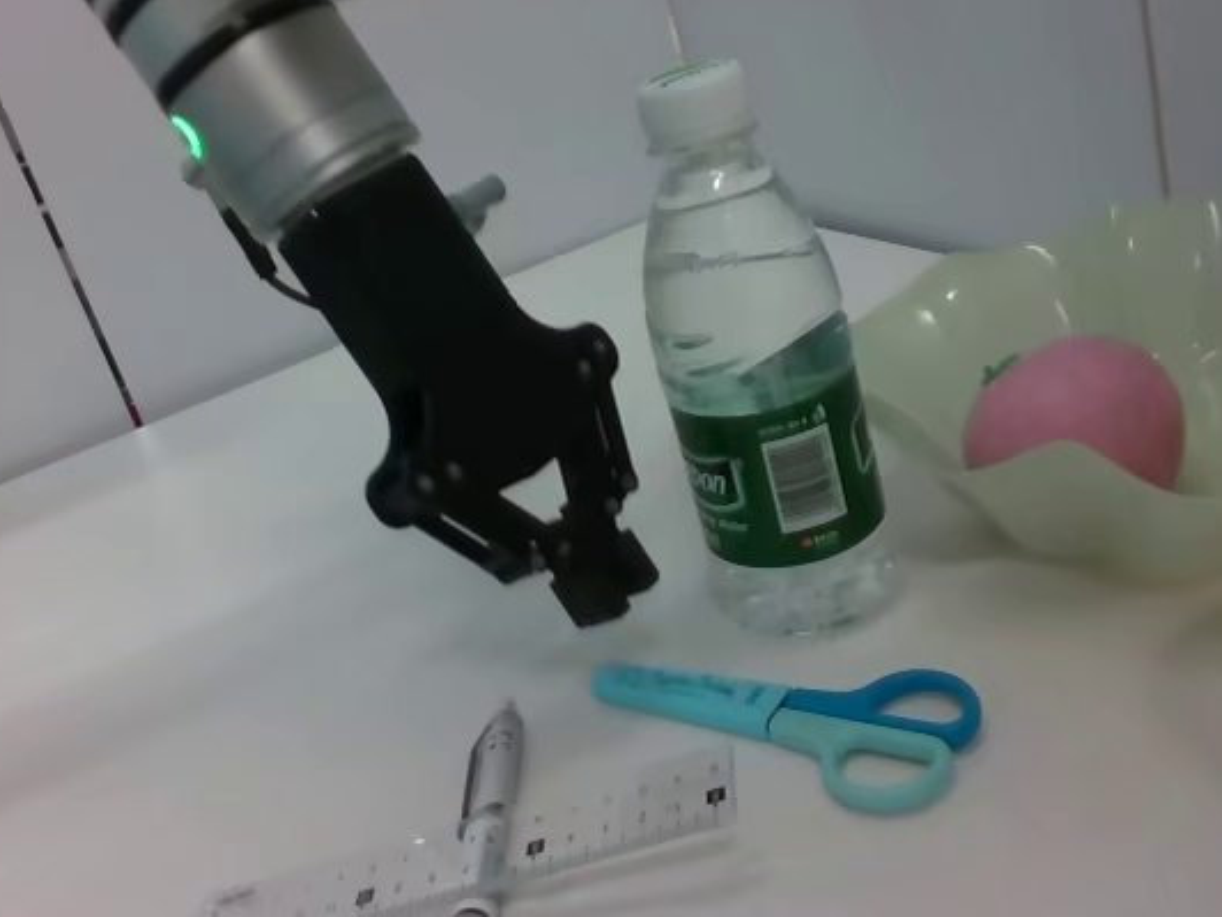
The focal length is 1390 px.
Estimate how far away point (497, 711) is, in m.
0.46
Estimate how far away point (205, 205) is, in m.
0.82
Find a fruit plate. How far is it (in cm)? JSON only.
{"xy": [1184, 279], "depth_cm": 52.6}
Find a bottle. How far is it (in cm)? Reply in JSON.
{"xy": [749, 329], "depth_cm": 39.5}
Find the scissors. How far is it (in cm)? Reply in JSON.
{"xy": [825, 727], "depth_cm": 39.4}
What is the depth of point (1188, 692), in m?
0.37
